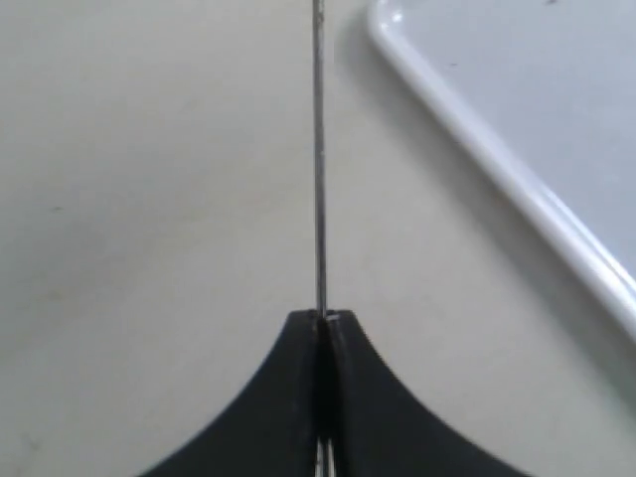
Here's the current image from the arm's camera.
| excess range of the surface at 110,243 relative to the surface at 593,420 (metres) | 0.059 |
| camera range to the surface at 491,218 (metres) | 0.216 |
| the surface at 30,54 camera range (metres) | 0.300 |
